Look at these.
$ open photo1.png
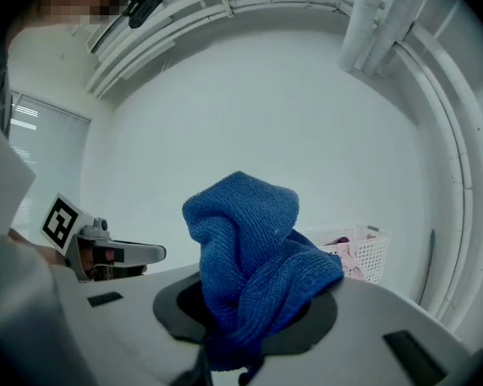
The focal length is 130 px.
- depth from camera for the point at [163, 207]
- 80.9 cm.
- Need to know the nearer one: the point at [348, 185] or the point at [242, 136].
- That's the point at [348, 185].
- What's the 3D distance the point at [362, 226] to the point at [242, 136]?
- roughly 83.0 cm
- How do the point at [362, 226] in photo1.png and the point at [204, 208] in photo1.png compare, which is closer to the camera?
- The closer one is the point at [204, 208] in photo1.png.
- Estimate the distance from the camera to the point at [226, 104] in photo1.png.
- 73.9 cm, roughly.
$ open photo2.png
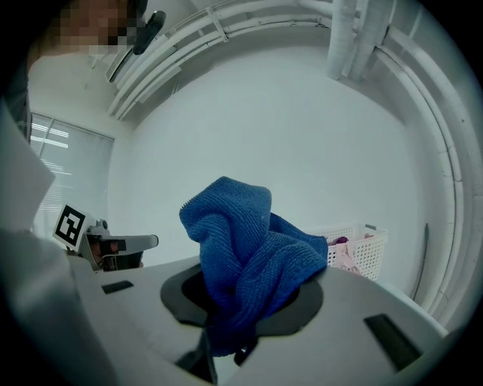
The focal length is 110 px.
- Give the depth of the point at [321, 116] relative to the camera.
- Roughly 54.5 cm.
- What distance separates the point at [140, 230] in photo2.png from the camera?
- 103.3 cm or so.
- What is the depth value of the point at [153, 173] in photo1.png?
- The camera is 85.9 cm from the point at [153, 173] in photo1.png.
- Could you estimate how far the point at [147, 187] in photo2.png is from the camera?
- Estimated at 102.2 cm.
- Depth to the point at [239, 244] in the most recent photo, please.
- Roughly 6.8 cm from the viewpoint.
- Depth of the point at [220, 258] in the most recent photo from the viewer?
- I'd say 6.2 cm.
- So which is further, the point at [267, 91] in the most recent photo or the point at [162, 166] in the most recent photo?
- Probably the point at [162, 166] in the most recent photo.
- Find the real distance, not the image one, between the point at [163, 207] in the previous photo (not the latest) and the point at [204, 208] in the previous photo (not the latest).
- ~90.1 cm
